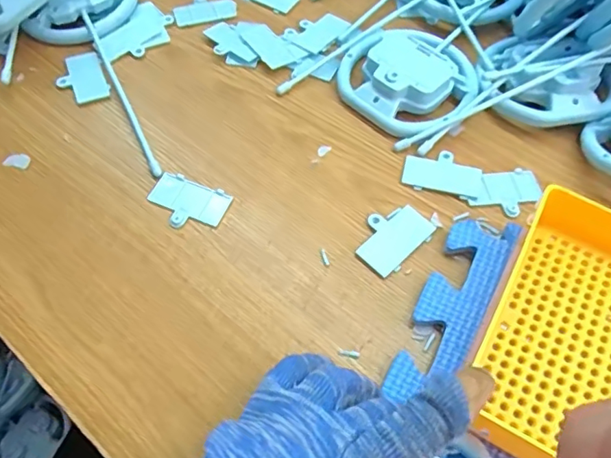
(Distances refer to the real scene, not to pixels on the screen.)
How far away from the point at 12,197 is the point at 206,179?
0.134 meters

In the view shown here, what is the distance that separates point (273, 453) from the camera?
216mm

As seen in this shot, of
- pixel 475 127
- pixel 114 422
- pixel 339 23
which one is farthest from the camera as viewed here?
pixel 339 23

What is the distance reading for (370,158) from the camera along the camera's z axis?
38.7cm

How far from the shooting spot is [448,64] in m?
0.407

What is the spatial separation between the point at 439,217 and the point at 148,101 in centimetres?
23.6

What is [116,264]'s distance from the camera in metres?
0.331

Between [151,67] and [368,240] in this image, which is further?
[151,67]

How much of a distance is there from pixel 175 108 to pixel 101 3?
0.446 feet

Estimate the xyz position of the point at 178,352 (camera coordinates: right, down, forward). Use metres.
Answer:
(-0.072, 0.070, 0.299)

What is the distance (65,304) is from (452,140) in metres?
0.290

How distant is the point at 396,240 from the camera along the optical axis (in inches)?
13.59

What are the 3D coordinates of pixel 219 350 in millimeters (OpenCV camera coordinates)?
(-49, 69, 300)

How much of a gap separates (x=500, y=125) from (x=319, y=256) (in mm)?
180

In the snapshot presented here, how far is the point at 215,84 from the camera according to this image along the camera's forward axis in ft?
1.380

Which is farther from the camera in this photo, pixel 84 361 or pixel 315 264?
pixel 315 264

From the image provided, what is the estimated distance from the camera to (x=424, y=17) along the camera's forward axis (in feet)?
1.563

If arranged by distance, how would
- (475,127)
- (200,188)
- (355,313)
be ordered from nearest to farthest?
(355,313), (200,188), (475,127)

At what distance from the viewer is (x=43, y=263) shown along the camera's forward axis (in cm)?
32.8

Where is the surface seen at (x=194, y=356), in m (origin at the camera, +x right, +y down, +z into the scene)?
(-0.063, 0.072, 0.298)

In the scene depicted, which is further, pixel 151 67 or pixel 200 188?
pixel 151 67

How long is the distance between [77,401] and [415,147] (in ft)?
0.902

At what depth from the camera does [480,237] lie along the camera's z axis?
34.3cm
